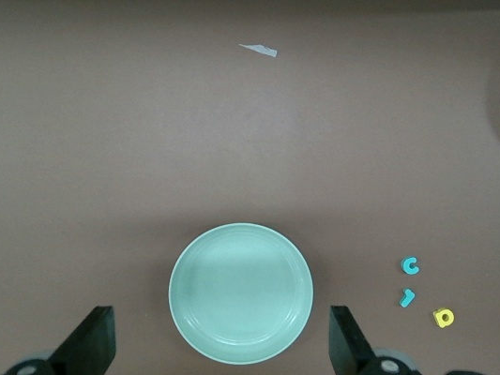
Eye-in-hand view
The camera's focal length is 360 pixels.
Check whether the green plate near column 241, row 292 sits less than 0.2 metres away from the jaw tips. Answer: No
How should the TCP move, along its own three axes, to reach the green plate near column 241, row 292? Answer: 0.004 metres right; 0.134 metres down; 0.343 metres forward
